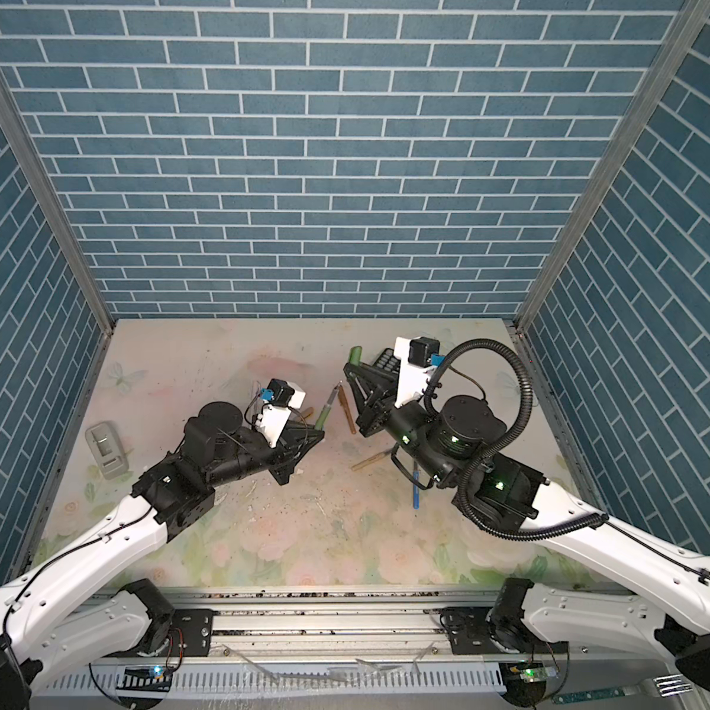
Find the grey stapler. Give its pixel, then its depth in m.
(103, 439), 0.969 m
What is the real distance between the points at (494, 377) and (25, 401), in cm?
108.1
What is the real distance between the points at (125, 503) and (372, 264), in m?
0.833
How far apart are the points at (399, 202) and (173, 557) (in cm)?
88.6
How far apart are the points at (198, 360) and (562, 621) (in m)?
0.916
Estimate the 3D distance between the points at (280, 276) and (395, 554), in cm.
71.3
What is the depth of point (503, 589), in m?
0.699
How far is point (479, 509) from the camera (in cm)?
49.6
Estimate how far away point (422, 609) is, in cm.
78.8
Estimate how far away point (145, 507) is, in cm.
51.5
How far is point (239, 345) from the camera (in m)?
1.189
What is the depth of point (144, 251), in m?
1.091
